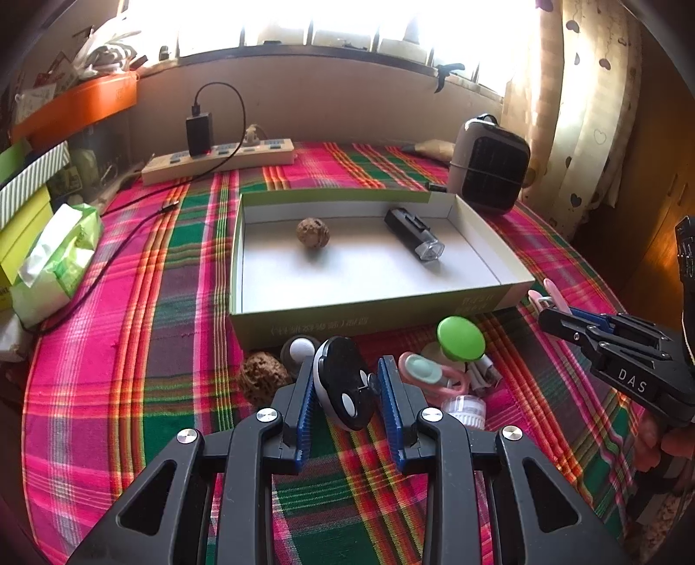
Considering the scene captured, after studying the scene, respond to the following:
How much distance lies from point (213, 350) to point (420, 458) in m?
0.14

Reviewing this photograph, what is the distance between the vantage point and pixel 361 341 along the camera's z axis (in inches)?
6.77

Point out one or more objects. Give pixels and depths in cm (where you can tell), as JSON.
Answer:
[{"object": "tissue pack", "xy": [57, 260]}, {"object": "power strip", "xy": [217, 161], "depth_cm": 32.8}, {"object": "black pocket scope", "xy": [412, 237], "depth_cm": 23.7}, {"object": "small white jar", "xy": [465, 408], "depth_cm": 12.1}, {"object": "green round cap", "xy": [460, 338], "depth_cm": 14.6}, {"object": "shallow green box", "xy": [369, 315], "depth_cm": 15.8}]

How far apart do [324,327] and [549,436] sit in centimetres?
18.0

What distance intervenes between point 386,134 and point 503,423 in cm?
59.4

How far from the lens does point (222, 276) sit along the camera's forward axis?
0.20 m

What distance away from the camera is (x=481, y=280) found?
0.768 feet

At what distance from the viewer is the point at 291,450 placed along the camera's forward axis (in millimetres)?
67

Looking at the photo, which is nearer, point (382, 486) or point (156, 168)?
point (382, 486)

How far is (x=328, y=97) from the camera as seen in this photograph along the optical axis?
44.1 centimetres

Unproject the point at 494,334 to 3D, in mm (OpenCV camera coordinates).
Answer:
(118, 32, 192)

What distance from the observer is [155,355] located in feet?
0.46

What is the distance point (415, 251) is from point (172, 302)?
0.21 metres

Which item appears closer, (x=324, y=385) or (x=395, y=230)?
(x=324, y=385)

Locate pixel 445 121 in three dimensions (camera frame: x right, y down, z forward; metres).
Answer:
(0.241, -0.425, 0.522)

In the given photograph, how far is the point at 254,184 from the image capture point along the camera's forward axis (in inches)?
12.25

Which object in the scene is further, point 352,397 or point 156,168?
point 156,168

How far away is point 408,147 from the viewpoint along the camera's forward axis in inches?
19.82
